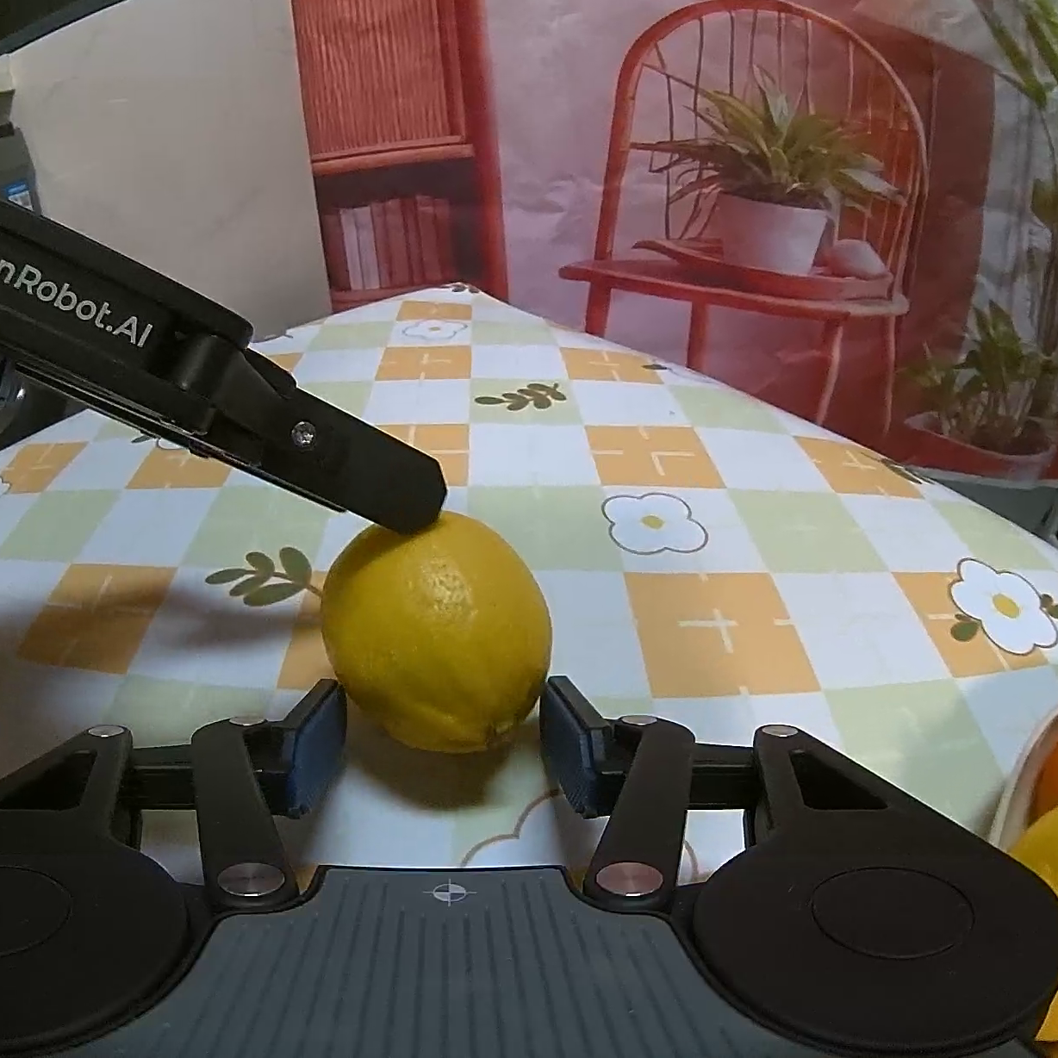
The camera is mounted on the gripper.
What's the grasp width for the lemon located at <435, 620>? about 48 mm
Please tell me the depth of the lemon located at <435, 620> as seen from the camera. about 124 mm
